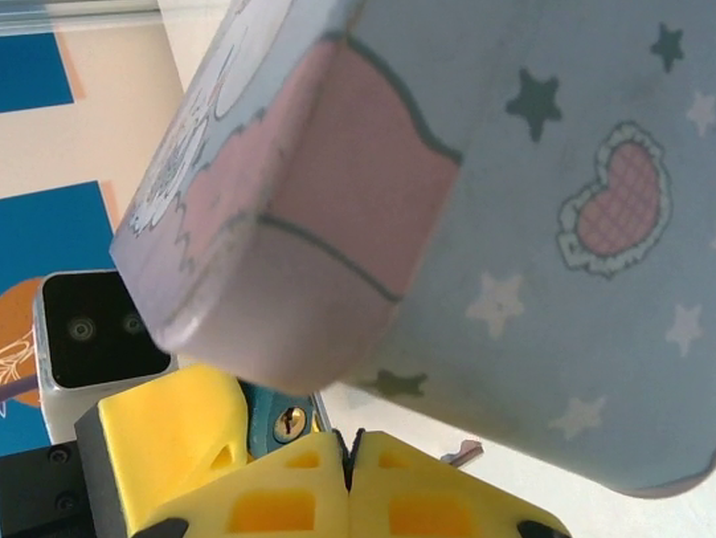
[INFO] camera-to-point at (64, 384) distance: 17.1 cm
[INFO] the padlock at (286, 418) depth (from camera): 11.4 cm
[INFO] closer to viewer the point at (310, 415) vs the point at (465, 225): the point at (465, 225)
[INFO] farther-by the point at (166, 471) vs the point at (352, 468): 2.8 cm
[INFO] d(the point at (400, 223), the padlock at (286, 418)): 6.9 cm
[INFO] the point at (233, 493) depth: 6.9 cm
